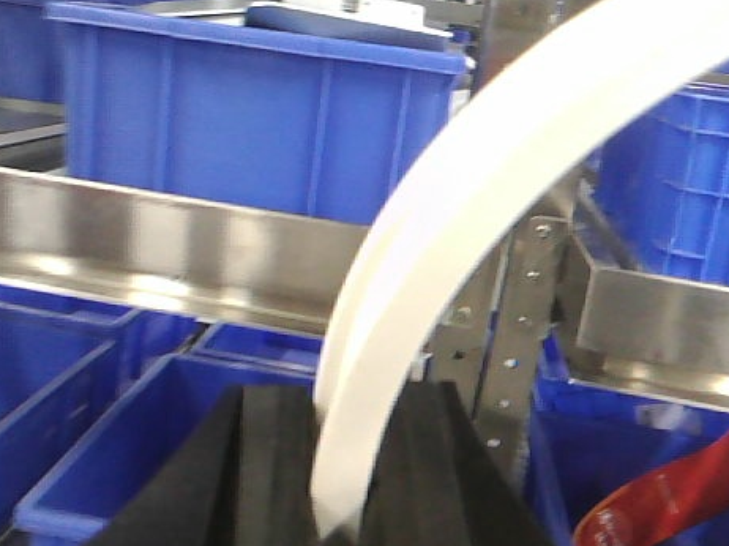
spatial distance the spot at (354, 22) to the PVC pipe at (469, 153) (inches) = 26.3
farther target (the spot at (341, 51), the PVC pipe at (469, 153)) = spot at (341, 51)
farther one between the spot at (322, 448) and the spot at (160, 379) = spot at (160, 379)
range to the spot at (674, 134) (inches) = 27.4
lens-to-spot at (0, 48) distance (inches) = 40.1
